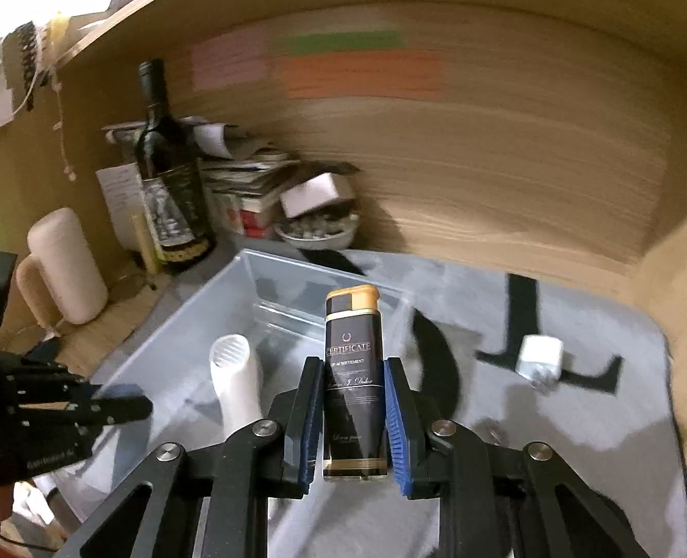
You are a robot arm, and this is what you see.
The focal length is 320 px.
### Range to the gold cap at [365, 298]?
around 12.9 centimeters

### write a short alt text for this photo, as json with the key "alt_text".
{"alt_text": "a black gripper holding a black and gold lighter over a cluttered desk with a clear plastic bin"}

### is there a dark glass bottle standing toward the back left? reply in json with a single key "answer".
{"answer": "yes"}

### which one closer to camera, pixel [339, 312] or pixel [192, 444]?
pixel [339, 312]

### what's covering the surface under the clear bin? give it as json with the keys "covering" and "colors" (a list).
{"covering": "cloth or mat with big dark markings", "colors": ["grey", "black"]}

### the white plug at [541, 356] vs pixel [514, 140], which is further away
pixel [514, 140]

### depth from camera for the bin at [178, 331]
around 22.8 centimeters

